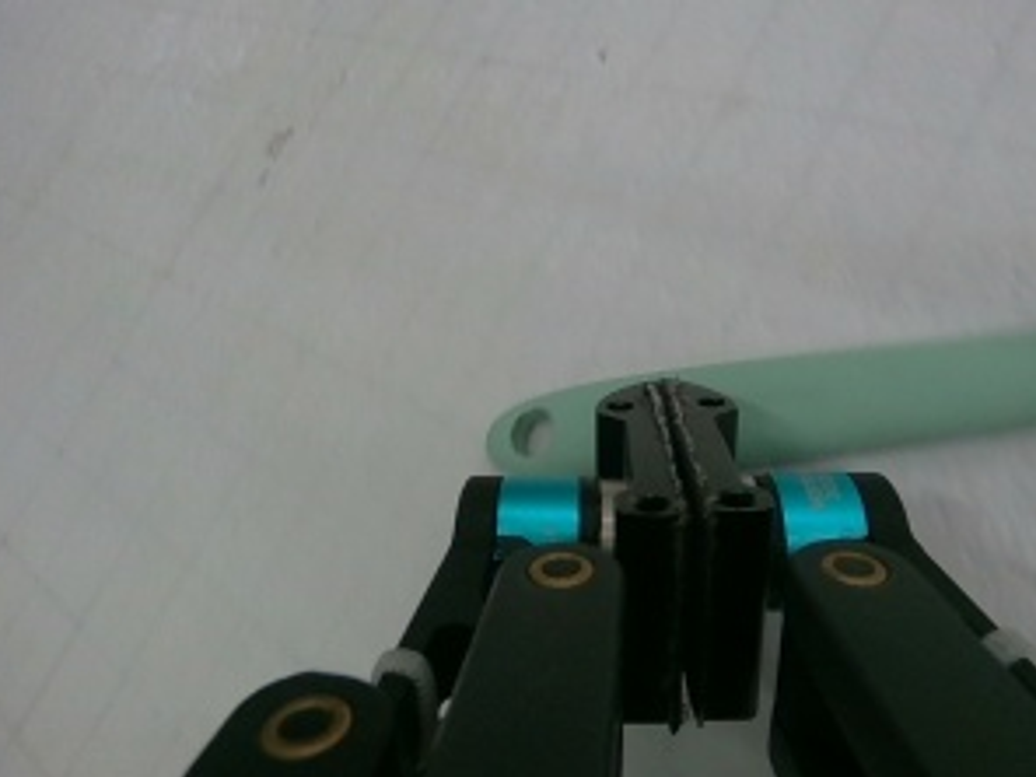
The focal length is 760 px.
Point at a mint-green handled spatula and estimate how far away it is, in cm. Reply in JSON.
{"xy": [841, 400], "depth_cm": 10.2}
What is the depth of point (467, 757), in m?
0.049
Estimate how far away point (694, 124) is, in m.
0.128
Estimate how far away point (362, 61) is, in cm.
17.5
